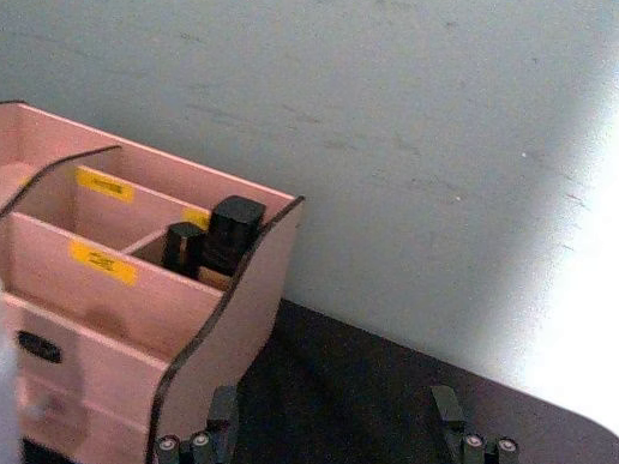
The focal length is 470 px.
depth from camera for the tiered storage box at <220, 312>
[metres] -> approximately 0.268 m
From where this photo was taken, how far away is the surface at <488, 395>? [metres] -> approximately 0.424 m
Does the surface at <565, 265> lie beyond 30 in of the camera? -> no
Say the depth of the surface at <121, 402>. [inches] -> approximately 10.0 in
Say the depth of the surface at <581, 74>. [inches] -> approximately 14.3 in
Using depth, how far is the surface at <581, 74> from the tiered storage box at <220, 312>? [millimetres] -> approximately 323 mm
